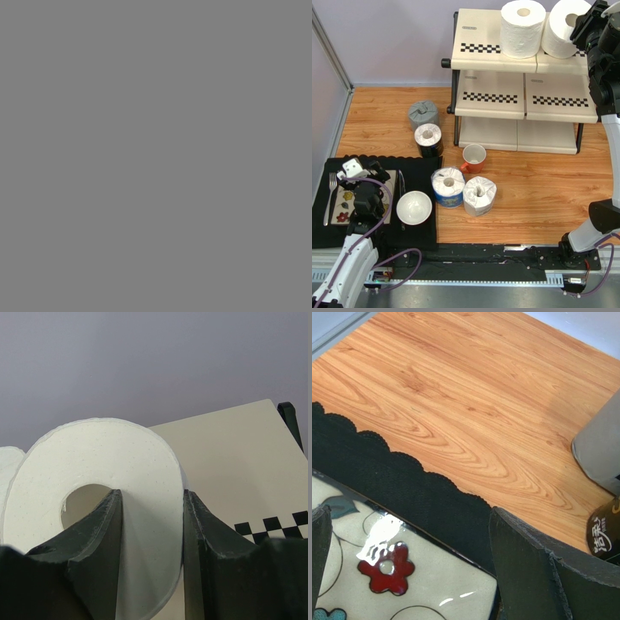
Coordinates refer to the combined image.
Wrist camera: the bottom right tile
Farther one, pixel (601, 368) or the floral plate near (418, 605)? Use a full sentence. As for pixel (601, 368) and the floral plate near (418, 605), the farther away is pixel (601, 368).
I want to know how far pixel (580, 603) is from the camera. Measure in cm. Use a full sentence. In camera coordinates, pixel (580, 603) has a depth of 7.6 centimeters.
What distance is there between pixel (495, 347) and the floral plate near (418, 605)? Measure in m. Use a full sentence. Measured point to point, pixel (495, 347) and the floral plate near (418, 605) are 0.367 meters apart.
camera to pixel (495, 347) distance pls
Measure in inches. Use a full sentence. Pixel (495, 347) sits 18.1 inches from the camera.
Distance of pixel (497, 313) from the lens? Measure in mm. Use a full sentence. From the lens, pixel (497, 313) is about 518 millimeters away.
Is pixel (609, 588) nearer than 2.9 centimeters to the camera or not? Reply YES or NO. NO
